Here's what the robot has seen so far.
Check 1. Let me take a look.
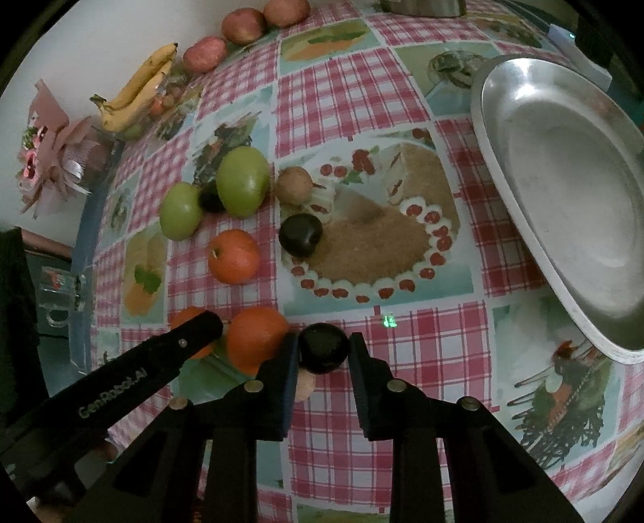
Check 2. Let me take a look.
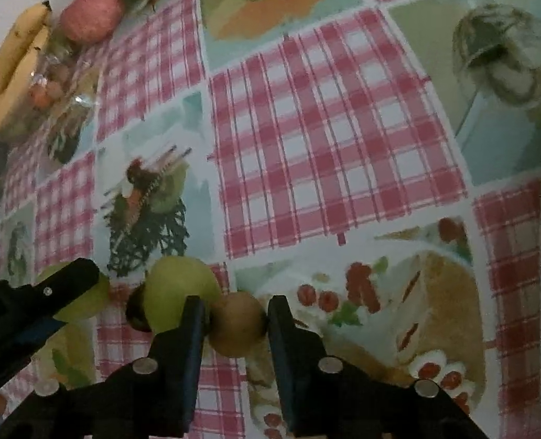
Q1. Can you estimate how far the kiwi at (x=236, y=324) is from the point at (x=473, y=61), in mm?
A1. 169 millimetres.

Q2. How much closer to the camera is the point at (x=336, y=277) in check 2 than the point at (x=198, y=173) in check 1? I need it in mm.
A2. 76 millimetres.

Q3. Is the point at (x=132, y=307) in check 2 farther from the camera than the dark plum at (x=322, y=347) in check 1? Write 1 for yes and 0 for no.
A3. 1

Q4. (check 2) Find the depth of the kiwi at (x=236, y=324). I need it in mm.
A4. 116 millimetres.

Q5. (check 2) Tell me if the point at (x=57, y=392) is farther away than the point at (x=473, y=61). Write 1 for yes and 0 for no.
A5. 0

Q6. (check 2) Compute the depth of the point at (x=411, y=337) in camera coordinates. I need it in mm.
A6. 122 millimetres.

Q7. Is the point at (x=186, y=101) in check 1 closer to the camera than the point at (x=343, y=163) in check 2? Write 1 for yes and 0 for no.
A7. 0

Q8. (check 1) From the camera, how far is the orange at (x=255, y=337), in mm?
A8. 122 millimetres.

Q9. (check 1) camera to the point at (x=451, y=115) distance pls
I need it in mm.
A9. 133 millimetres.

